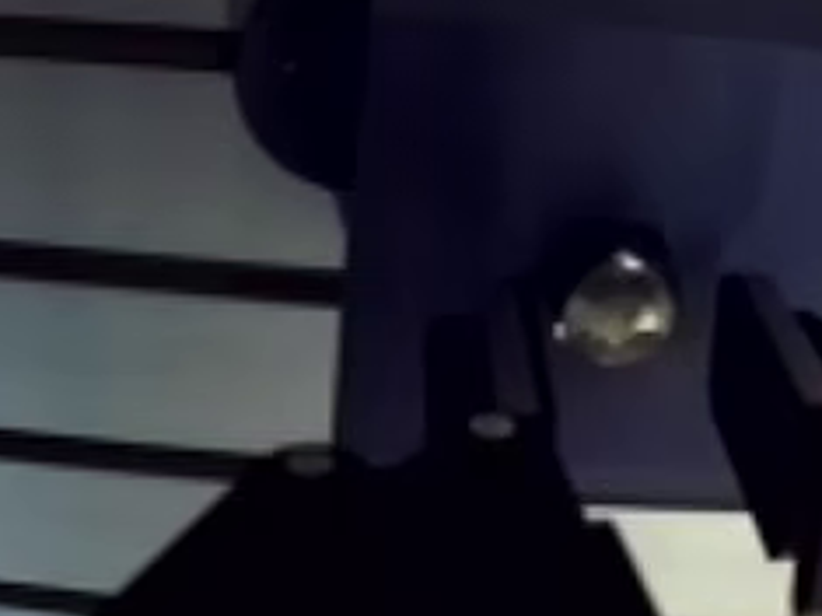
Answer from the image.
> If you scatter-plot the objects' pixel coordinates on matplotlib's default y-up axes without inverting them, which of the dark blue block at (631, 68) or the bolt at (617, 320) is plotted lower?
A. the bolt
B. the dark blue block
B.
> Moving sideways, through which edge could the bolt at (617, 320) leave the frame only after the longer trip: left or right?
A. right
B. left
B.
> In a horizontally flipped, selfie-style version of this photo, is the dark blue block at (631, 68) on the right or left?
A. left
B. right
A.
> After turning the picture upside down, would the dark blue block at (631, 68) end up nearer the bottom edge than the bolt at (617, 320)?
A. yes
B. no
A.
